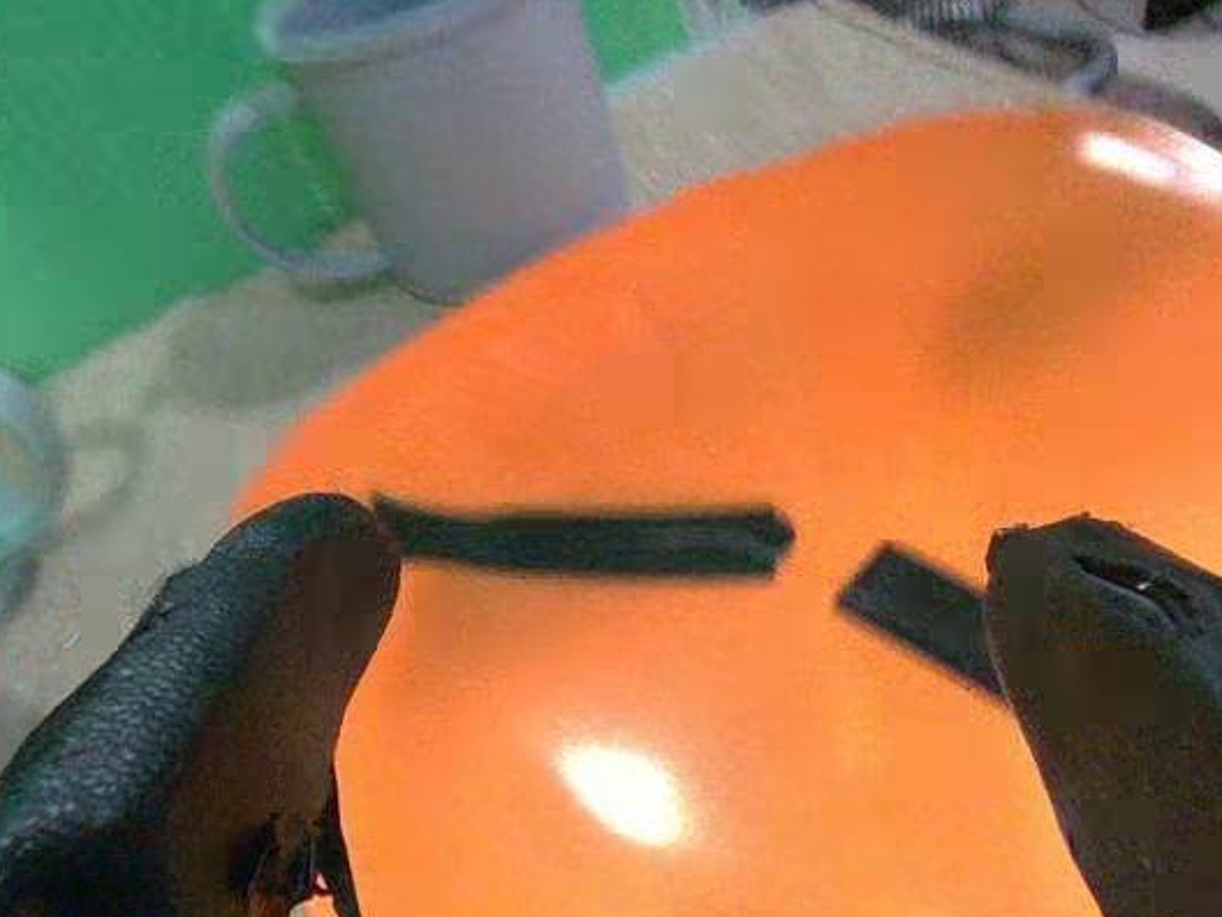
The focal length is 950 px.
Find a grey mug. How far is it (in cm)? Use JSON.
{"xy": [431, 38], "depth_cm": 21.6}
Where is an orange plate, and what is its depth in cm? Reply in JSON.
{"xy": [632, 800], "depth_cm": 15.9}
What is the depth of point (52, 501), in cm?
23.8
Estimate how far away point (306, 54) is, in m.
0.221
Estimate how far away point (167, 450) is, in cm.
27.6
